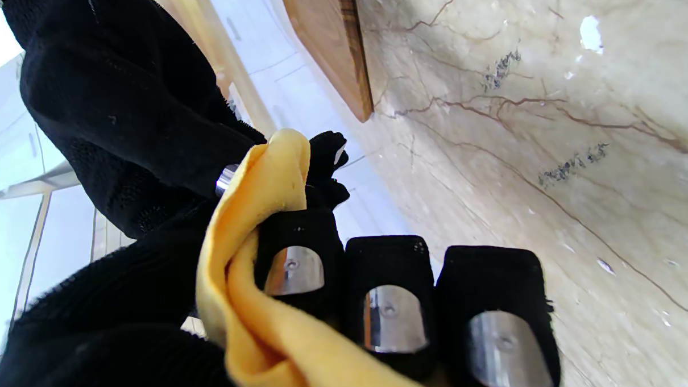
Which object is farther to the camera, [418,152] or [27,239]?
[27,239]

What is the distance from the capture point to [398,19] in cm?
22.0

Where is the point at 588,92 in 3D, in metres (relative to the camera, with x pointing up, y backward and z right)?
(0.036, -0.115, 0.088)

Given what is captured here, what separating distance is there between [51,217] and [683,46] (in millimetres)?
893

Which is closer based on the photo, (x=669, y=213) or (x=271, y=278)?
(x=271, y=278)

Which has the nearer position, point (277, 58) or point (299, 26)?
point (299, 26)

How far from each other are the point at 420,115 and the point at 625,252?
16.6 cm

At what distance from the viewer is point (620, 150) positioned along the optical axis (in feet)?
0.376

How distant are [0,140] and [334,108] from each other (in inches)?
35.85

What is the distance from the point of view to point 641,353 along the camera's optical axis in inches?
5.87

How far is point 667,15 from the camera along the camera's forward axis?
8.5cm

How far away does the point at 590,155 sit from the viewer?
5.00 inches

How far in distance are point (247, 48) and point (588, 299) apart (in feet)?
2.711

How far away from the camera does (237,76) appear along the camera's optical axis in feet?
2.407

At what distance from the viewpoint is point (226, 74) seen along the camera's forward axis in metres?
0.739

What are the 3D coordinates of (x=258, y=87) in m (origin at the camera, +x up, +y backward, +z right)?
(0.243, -0.711, -0.195)

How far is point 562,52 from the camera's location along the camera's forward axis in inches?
4.66

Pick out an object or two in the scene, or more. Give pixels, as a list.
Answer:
- bunched yellow cloth (241, 285)
